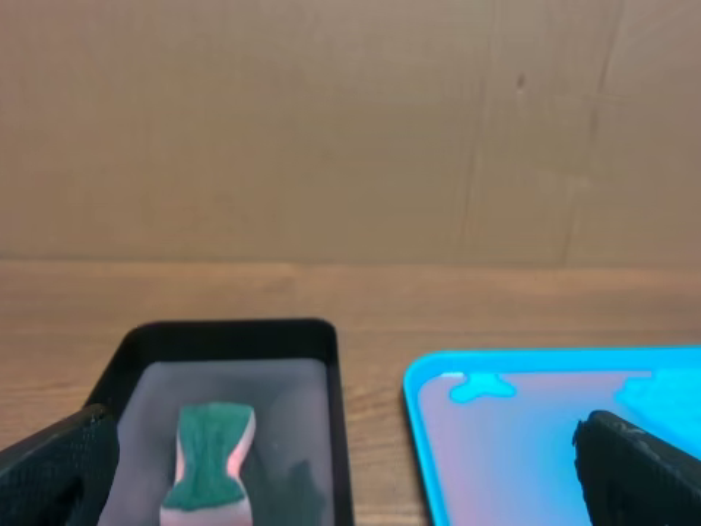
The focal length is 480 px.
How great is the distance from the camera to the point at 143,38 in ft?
1.780

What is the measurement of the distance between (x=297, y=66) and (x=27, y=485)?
0.553m

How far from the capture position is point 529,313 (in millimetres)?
545

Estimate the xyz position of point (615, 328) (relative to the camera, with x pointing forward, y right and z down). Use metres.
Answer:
(0.519, 0.292, 0.072)

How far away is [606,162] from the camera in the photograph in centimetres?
60.5

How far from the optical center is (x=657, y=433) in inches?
14.79

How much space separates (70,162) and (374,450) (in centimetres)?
52.3

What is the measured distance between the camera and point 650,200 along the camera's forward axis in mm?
626

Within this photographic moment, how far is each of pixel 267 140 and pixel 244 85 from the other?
6.9cm

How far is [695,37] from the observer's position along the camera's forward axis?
544mm

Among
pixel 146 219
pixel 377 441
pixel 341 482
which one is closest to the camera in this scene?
pixel 341 482

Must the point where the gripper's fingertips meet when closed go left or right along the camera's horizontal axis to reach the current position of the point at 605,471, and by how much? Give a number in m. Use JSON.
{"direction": "right", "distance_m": 0.048}

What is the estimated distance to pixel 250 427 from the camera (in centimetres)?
34.6

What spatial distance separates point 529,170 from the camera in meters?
0.609

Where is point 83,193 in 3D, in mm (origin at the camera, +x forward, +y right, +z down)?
(619, -350, -91)

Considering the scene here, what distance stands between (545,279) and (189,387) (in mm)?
458

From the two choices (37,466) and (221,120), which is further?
(221,120)

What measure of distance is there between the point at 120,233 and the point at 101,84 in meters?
0.191

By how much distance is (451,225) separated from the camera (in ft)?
2.098

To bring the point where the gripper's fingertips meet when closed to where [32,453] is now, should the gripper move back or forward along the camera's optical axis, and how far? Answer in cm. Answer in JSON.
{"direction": "back", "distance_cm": 2.4}

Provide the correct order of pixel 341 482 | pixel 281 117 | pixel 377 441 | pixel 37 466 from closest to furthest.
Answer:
pixel 37 466 → pixel 341 482 → pixel 377 441 → pixel 281 117

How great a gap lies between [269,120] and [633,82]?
1.445ft

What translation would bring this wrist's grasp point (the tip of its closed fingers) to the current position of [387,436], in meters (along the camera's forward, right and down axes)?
(0.277, 0.030, 0.102)

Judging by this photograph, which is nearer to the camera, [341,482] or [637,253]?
[341,482]

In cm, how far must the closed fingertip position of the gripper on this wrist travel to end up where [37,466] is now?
5.2

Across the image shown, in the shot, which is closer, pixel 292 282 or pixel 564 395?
pixel 564 395

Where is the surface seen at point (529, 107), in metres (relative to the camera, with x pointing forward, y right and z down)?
(0.576, 0.218, -0.190)
